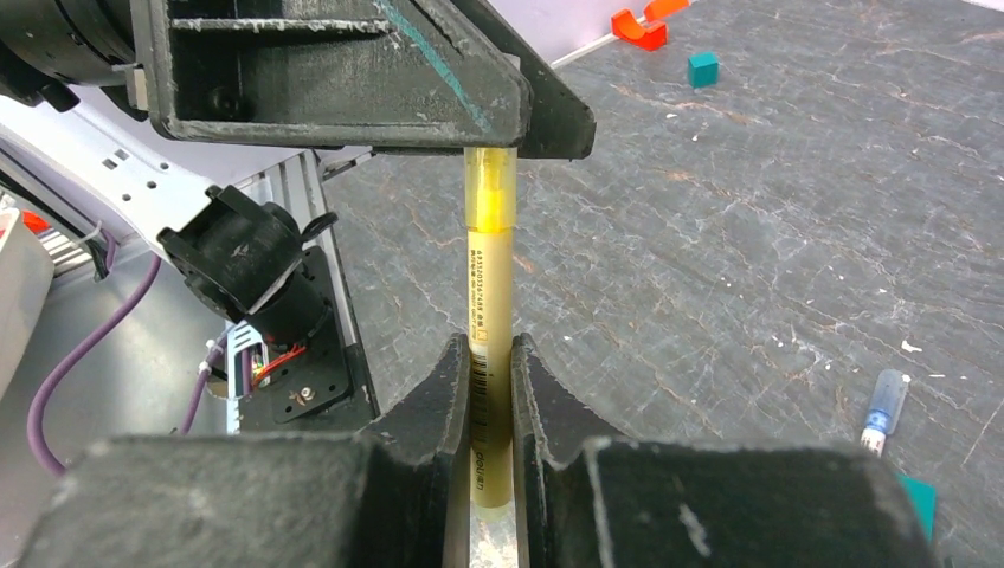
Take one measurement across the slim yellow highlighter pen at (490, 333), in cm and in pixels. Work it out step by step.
Actual size ≈ 1.1 cm
Endpoints: (469, 333), (512, 333)
Size in pixels = 512 - 469 = 43 px
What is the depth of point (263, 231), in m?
0.382
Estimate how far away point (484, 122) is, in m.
0.101
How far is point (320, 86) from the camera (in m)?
0.112
